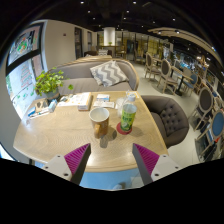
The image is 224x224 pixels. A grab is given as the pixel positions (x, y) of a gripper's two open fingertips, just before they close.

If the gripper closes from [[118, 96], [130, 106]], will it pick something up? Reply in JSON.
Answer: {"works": false, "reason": "slips"}

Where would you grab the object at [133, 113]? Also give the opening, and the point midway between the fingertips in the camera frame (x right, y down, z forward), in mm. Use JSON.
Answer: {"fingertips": [[123, 96], [138, 105]], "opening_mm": 85, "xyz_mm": [79, -48, 370]}

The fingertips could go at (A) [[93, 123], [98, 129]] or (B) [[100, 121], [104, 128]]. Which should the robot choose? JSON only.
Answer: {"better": "B", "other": "too_narrow"}

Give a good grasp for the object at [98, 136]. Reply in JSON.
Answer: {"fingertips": [[91, 125], [110, 119]]}

